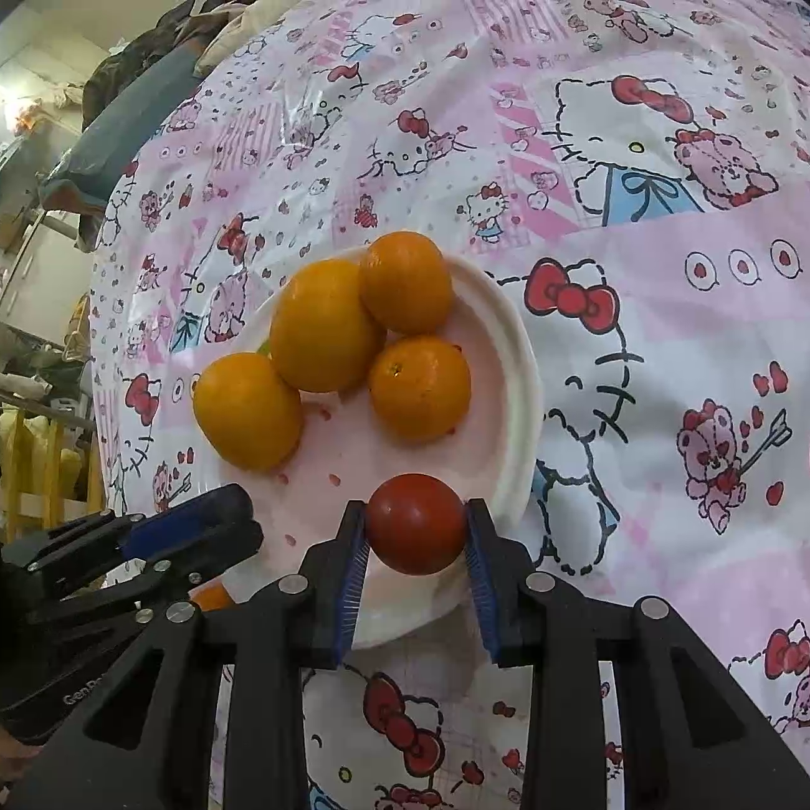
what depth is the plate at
19.0 cm
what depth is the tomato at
10.3 cm
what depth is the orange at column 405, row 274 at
14.2 cm
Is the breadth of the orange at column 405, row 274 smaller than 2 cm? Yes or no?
no
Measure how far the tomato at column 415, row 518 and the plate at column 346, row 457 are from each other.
9.3 cm
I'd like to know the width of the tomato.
2.9 cm
